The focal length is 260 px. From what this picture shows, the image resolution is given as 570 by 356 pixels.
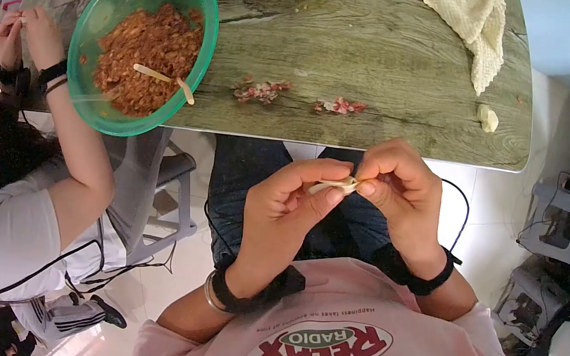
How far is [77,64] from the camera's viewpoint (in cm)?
25.5

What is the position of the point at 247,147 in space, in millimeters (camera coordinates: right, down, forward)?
(-77, -62, 527)

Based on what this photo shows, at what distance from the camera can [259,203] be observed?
21.6cm

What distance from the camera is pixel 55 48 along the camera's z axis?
267 mm

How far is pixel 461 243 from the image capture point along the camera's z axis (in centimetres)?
113.7

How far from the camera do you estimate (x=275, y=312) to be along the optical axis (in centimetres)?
26.5

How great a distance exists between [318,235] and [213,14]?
12.89 inches

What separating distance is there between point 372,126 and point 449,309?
0.261 m

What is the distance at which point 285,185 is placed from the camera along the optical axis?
216mm

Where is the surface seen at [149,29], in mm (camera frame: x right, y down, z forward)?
(-184, -197, 280)

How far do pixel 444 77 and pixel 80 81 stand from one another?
20.16 inches

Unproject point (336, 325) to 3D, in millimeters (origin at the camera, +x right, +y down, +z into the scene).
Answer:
(51, 148, 228)

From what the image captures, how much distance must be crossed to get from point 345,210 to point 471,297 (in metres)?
0.249

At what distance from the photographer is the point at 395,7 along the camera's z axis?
285mm

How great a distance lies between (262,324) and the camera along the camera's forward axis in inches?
9.81

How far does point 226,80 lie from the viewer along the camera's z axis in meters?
0.317
